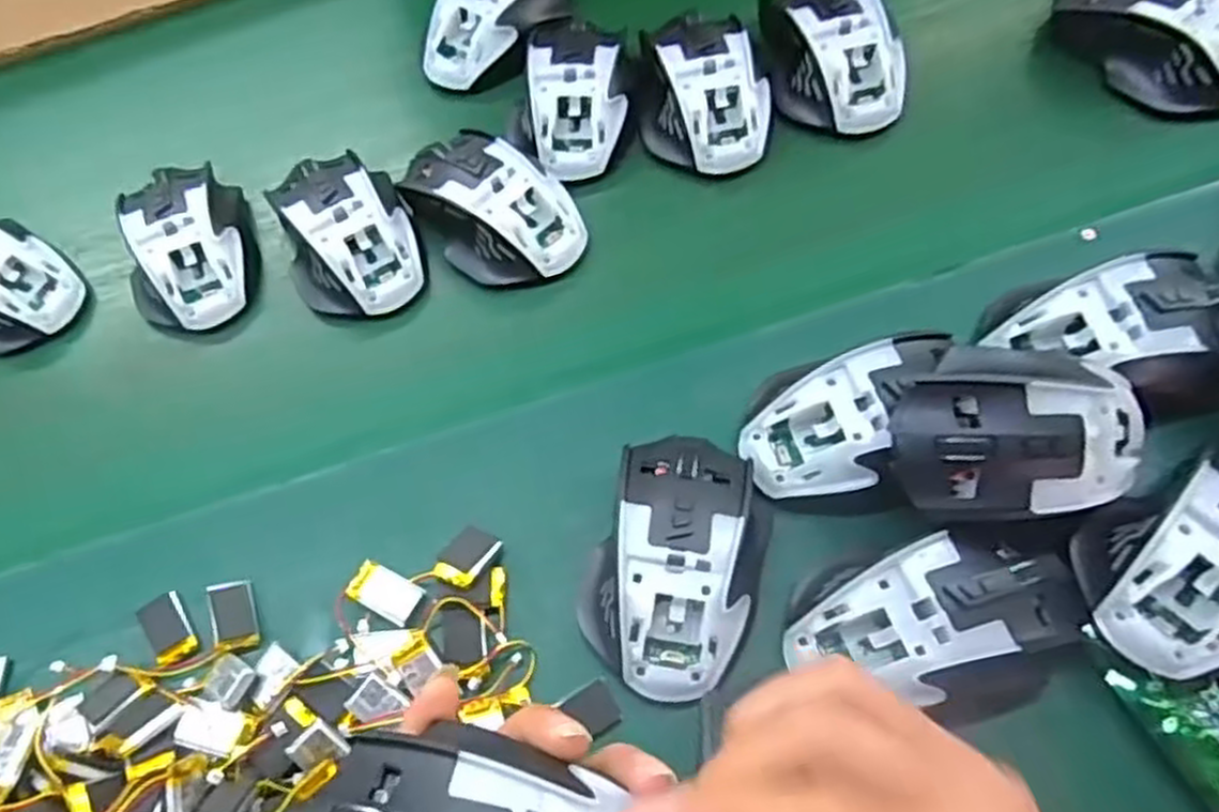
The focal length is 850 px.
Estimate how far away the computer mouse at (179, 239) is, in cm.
49.5
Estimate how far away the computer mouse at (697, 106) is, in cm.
49.2
